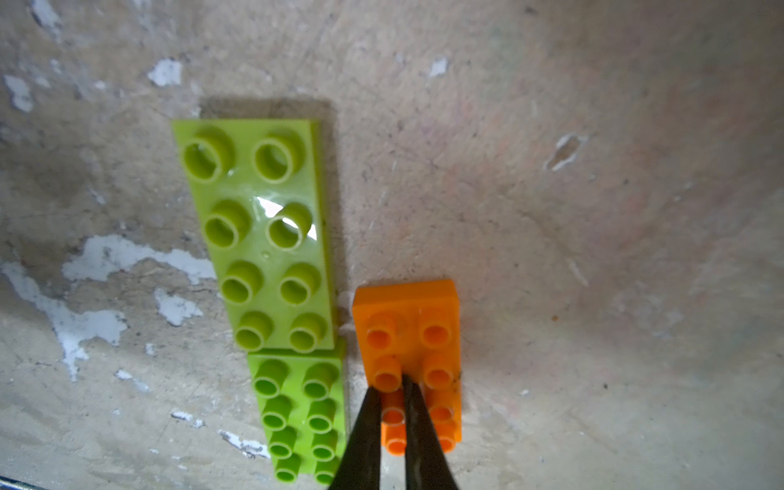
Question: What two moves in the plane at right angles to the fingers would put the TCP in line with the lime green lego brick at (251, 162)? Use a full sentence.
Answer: Move 3.2 centimeters to the left and 7.6 centimeters up to align with the lime green lego brick at (251, 162).

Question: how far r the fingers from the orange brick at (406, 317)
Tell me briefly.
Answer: Close to 3.2 centimeters.

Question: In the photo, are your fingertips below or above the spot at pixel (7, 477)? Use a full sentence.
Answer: In the photo, the fingertips are above the spot at pixel (7, 477).

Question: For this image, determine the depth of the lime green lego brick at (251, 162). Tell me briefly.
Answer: Around 6.2 centimeters.

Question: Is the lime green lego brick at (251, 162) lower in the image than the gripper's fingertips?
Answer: No.

